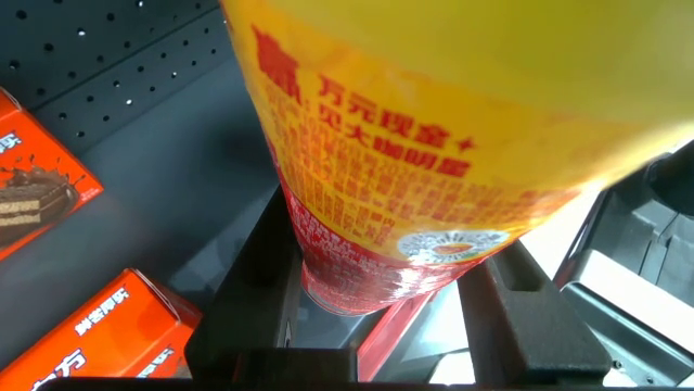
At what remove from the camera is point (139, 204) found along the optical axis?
28.8 centimetres

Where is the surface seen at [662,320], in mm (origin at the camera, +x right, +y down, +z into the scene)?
(329, 126, 370)

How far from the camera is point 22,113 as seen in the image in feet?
0.700

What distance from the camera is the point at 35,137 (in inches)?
8.93

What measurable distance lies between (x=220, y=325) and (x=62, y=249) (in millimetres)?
271

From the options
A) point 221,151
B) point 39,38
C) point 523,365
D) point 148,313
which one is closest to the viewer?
point 523,365

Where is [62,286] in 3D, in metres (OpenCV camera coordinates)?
(-0.202, 0.061, 0.250)

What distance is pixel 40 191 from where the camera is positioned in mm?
251

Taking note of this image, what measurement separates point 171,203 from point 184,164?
0.040 m

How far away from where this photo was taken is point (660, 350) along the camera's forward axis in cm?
36.4

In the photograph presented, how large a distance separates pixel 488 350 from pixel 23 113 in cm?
27.8

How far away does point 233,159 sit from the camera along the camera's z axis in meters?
0.318

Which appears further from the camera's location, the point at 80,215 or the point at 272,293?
the point at 80,215

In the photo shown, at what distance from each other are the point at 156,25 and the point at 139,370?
10.82 inches

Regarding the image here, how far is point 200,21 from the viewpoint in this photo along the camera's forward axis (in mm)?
334

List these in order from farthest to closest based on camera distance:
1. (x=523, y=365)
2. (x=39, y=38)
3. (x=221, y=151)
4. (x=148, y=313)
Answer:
(x=221, y=151) → (x=39, y=38) → (x=148, y=313) → (x=523, y=365)

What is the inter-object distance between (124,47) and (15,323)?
0.709 ft

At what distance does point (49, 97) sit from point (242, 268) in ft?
0.937

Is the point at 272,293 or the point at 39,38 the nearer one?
the point at 272,293

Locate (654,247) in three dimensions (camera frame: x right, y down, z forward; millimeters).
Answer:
(362, 55, 417)

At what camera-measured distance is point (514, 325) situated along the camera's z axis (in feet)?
0.234

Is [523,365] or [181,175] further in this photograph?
[181,175]

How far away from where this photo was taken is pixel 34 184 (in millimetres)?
244
